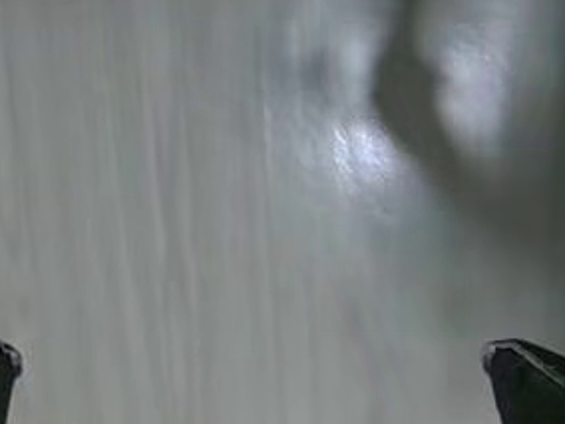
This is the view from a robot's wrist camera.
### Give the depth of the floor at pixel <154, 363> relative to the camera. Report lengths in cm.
~60.0 centimetres

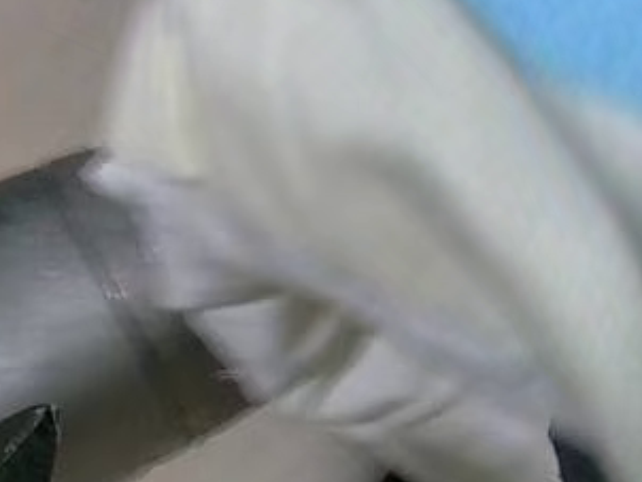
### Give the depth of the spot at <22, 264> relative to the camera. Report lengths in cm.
~18.4 centimetres

